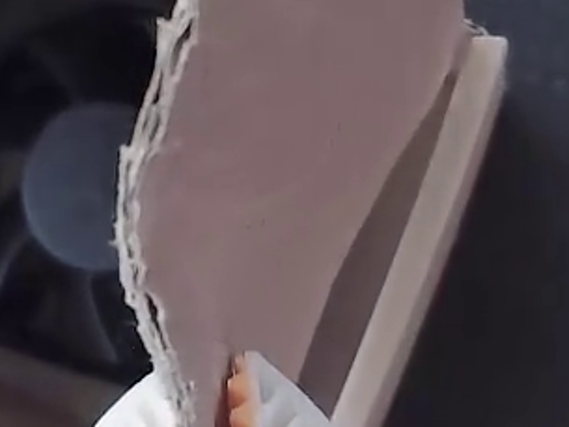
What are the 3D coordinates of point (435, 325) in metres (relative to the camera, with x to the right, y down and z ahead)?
(0.039, 0.028, 0.259)

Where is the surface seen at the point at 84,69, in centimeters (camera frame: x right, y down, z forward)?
(-4.9, -3.6, 25.0)

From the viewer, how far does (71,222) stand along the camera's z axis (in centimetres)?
24.5

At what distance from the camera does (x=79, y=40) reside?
0.250 m

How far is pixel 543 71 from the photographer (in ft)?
0.833

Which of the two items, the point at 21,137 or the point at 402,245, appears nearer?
the point at 402,245

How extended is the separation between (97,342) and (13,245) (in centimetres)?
3.3

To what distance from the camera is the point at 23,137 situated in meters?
0.253

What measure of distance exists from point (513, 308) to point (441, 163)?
0.309 ft

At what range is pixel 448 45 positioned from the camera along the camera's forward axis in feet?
0.539

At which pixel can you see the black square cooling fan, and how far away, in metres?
(53,198), 0.246 metres

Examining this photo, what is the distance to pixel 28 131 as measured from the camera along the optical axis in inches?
9.96

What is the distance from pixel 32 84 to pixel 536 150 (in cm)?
12.9

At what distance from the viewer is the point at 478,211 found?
0.257 metres

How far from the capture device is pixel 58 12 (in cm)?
25.0

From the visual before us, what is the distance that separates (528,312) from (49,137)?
12.8cm

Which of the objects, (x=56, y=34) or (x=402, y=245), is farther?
(x=56, y=34)
